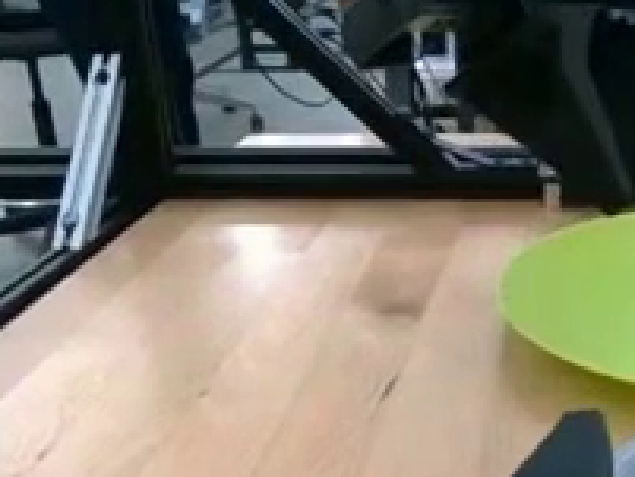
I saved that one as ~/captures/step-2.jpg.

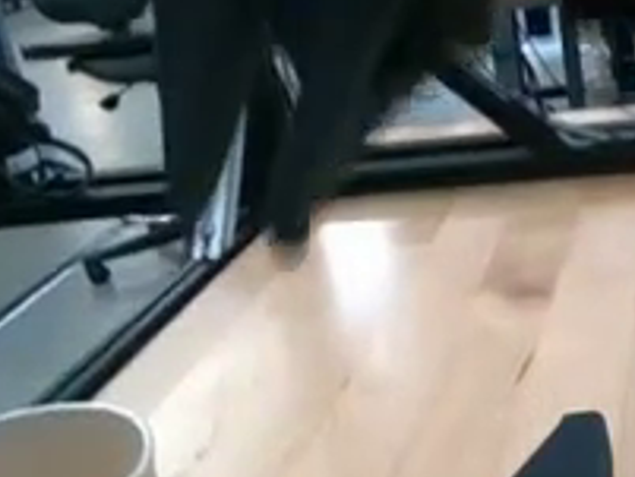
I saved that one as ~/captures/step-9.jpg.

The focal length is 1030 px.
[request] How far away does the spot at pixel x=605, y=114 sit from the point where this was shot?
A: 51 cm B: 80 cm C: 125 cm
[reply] B: 80 cm
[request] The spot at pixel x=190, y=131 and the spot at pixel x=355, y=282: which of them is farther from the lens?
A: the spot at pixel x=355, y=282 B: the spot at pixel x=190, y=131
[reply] A: the spot at pixel x=355, y=282
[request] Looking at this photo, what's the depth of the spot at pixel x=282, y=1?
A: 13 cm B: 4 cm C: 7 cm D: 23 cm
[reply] D: 23 cm
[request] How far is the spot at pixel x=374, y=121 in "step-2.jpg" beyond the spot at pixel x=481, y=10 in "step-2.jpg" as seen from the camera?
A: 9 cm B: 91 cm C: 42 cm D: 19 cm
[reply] C: 42 cm
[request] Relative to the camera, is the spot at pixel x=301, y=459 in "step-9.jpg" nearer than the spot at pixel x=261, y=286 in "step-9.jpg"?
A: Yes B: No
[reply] A: Yes
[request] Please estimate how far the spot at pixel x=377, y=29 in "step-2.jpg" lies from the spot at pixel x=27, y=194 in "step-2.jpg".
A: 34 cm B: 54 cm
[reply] B: 54 cm
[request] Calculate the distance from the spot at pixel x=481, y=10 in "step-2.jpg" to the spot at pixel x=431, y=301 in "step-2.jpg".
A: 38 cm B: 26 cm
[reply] B: 26 cm
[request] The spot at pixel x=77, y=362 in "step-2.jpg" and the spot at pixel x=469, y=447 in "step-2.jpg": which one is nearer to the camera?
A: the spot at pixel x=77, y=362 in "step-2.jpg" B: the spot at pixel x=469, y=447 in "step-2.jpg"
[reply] B: the spot at pixel x=469, y=447 in "step-2.jpg"
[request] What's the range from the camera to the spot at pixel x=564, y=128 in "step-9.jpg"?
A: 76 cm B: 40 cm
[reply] A: 76 cm
